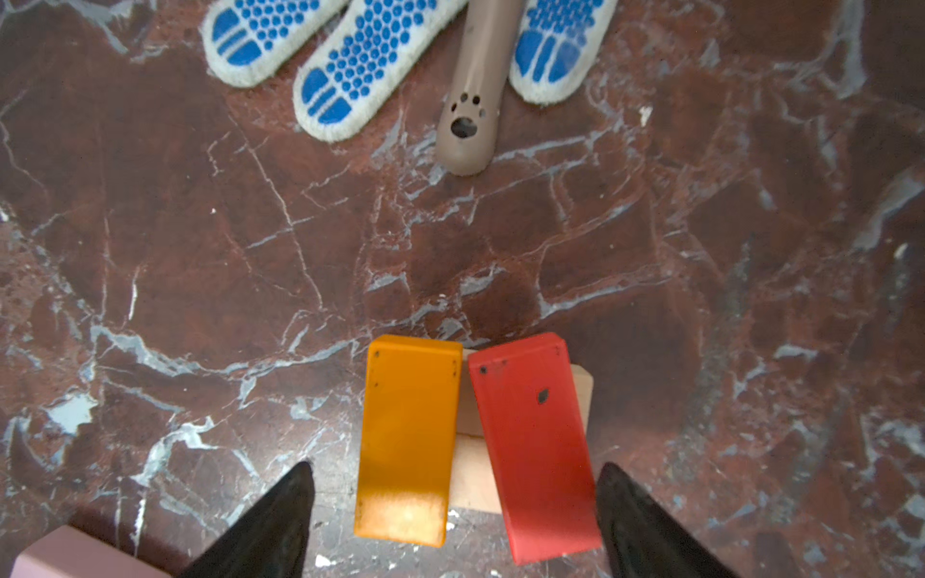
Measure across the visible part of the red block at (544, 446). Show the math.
Actual span: about 2.8 cm
Opposite edges: (490, 459), (585, 437)
Span in the image = sqrt((585 - 490)^2 + (459 - 437)^2) = 98 px
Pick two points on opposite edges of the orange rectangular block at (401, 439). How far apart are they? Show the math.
Actual span: about 2.8 cm
Opposite edges: (362, 436), (453, 445)
Span in the image = sqrt((453 - 362)^2 + (445 - 436)^2) = 91 px
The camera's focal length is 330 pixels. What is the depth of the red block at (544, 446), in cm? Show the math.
Depth = focal length * actual span / span in the image = 330 * 2.8 / 98 = 9.4 cm
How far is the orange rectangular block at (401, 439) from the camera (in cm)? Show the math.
Depth = focal length * actual span / span in the image = 330 * 2.8 / 91 = 10.2 cm
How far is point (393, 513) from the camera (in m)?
0.100
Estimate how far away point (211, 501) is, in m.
0.135
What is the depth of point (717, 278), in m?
0.121
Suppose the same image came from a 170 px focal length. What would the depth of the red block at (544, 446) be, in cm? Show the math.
Depth = focal length * actual span / span in the image = 170 * 2.8 / 98 = 4.9 cm
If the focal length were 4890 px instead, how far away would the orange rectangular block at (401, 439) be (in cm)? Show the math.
Depth = focal length * actual span / span in the image = 4890 * 2.8 / 91 = 150.5 cm
